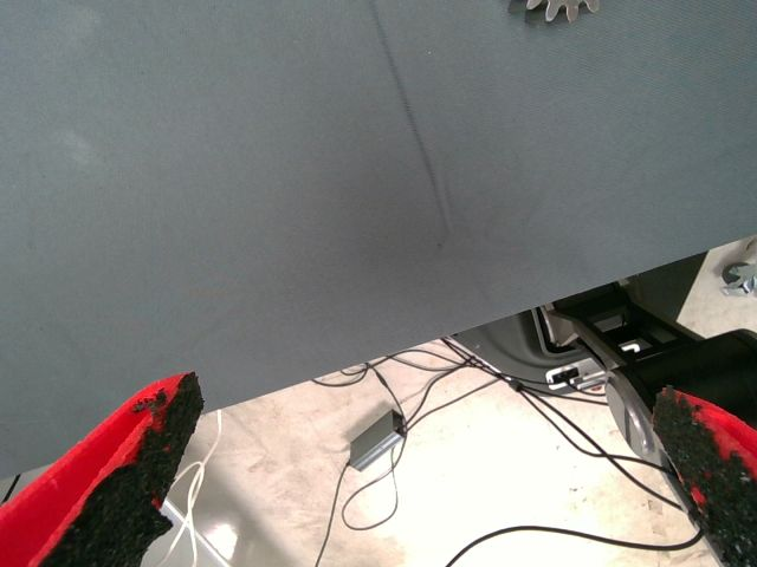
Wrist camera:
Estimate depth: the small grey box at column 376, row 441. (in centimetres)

I'd say 150.8 cm.

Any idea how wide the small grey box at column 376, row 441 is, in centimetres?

Best guess: 10.1 cm.

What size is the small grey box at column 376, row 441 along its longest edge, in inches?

Best guess, 9.6 in.

